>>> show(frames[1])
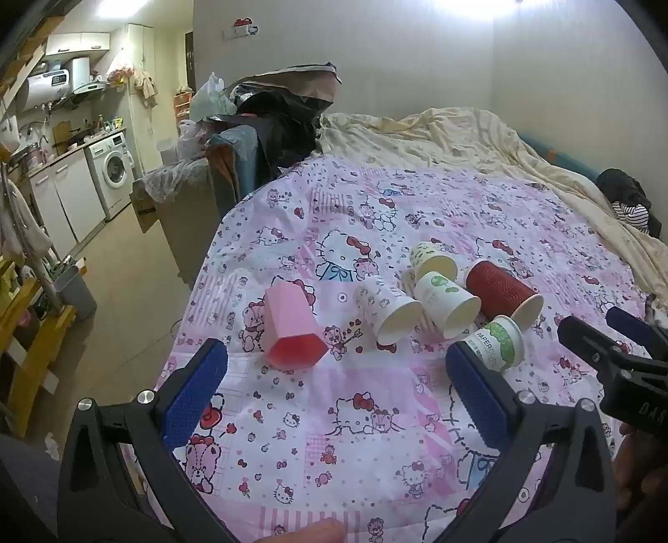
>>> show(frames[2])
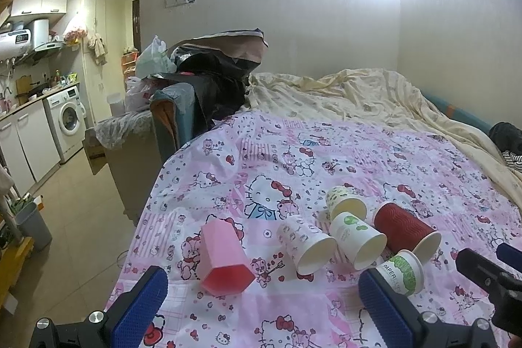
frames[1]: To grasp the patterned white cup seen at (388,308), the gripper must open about 58 mm.
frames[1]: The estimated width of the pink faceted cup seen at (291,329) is 57 mm.
